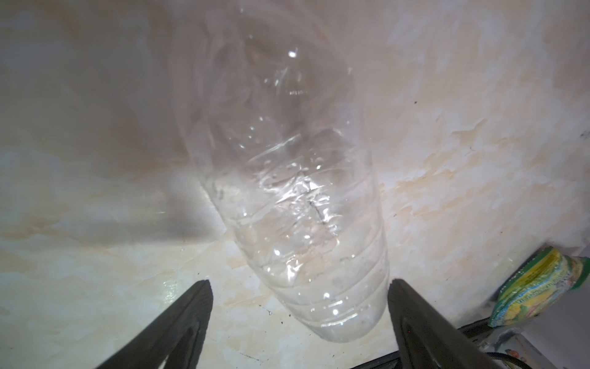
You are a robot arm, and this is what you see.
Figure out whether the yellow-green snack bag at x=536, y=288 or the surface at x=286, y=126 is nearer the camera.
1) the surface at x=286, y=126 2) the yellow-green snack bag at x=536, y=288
1
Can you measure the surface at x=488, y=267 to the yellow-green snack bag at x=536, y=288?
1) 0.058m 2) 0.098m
2
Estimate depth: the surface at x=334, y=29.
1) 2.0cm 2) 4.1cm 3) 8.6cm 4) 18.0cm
3
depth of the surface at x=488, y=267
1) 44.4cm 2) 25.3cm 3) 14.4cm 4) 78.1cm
2
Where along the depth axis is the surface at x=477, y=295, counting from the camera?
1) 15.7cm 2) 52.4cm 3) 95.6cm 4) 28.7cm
4
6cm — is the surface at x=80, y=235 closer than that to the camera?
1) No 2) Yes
1
